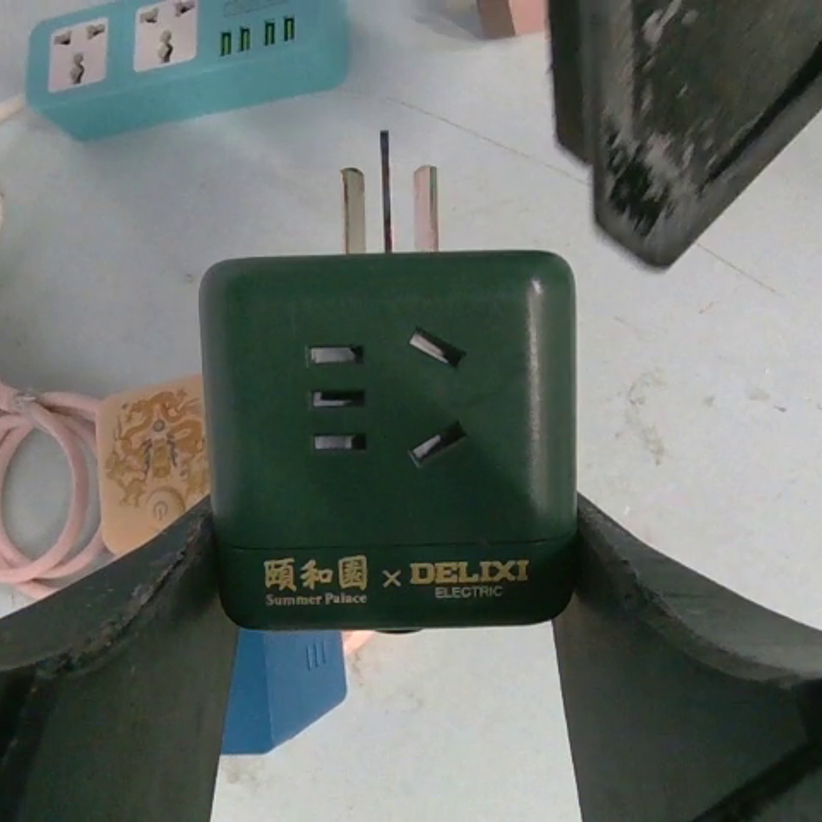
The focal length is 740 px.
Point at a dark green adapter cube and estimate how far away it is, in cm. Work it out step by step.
Pixel: (389, 358)
Edge pixels: (386, 256), (395, 627)
Apparent size = sqrt((395 - 386)**2 + (627 - 256)**2) = 371 px
Real size ~ 5.5 cm
Distance = focal length * real size / apparent size = 740 * 5.5 / 371 = 11.0 cm
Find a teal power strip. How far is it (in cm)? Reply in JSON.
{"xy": [137, 64], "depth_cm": 34.2}
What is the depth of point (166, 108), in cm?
35.8
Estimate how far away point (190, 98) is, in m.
0.350
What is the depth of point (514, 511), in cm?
10.8
